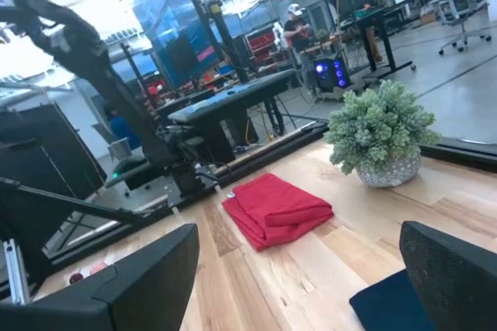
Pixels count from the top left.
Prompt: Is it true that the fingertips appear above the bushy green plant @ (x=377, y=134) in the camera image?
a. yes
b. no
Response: b

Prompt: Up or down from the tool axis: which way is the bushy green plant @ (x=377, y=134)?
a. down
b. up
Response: a

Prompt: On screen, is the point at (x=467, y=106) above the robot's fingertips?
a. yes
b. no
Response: a

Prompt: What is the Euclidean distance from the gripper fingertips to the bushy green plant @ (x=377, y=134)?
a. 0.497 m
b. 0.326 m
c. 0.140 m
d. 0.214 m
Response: b

